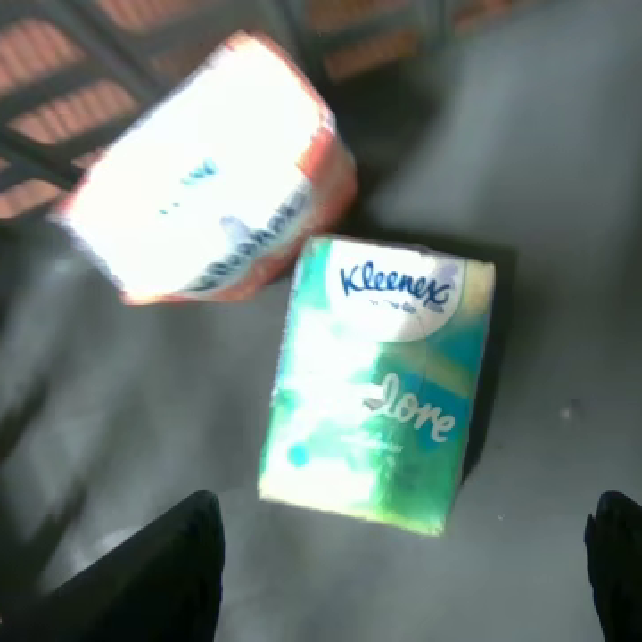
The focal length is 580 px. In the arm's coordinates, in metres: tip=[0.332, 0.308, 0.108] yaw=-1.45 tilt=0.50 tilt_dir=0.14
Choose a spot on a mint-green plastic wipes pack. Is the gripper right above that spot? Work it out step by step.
Mint-green plastic wipes pack: pixel (391, 304)
Going straight down, the gripper lands at: (400, 460)
Offset right in the picture ≈ -0.003 m
Offset up in the picture ≈ 0.041 m
Picture right, in the arm's axes = (cos(yaw), sin(yaw)) = (cos(-1.45), sin(-1.45)) = (0.121, -0.993)
Picture up, in the arm's axes = (-sin(yaw), cos(yaw)) = (0.993, 0.121)
Move = offset right × picture right + offset up × picture up = -0.003 × (0.121, -0.993) + 0.041 × (0.993, 0.121) = (0.040, 0.008) m
New position = tip + move = (0.332, 0.308) + (0.040, 0.008) = (0.372, 0.316) m
Distance to move = √(0.040² + 0.008²) = 0.041 m
Lined up (within 0.02 m)? 0.041 ≥ 0.02, so no
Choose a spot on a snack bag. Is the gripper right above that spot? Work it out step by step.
Snack bag: pixel (193, 211)
Going straight down, the gripper lands at: (400, 460)
Offset right in the picture ≈ -0.040 m
Offset up in the picture ≈ 0.055 m
Picture right, in the arm's axes = (cos(yaw), sin(yaw)) = (cos(-1.45), sin(-1.45)) = (0.121, -0.993)
Picture up, in the arm's axes = (-sin(yaw), cos(yaw)) = (0.993, 0.121)
Move = offset right × picture right + offset up × picture up = -0.040 × (0.121, -0.993) + 0.055 × (0.993, 0.121) = (0.050, 0.046) m
New position = tip + move = (0.332, 0.308) + (0.050, 0.046) = (0.382, 0.354) m
Distance to move = √(0.050² + 0.046²) = 0.068 m
Lined up (within 0.02 m)? 0.068 ≥ 0.02, so no
